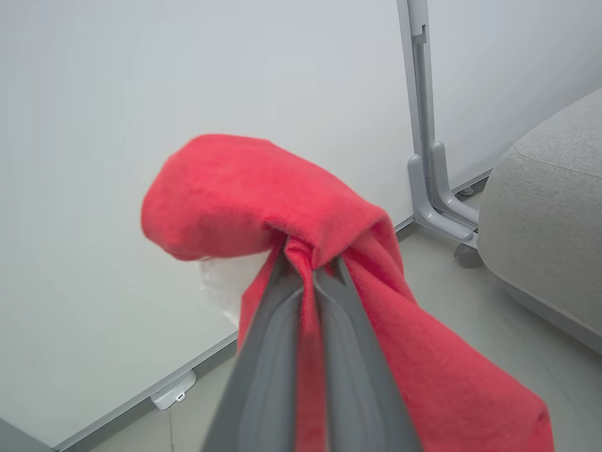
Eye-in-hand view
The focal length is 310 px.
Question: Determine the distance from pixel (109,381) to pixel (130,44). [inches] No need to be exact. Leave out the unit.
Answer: 22

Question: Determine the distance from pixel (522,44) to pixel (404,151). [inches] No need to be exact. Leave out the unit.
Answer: 17

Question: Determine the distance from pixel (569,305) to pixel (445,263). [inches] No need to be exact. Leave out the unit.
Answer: 13

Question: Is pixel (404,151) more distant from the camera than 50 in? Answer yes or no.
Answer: no

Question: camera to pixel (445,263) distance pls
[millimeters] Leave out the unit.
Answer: 735

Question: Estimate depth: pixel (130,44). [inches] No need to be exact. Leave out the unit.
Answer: 16

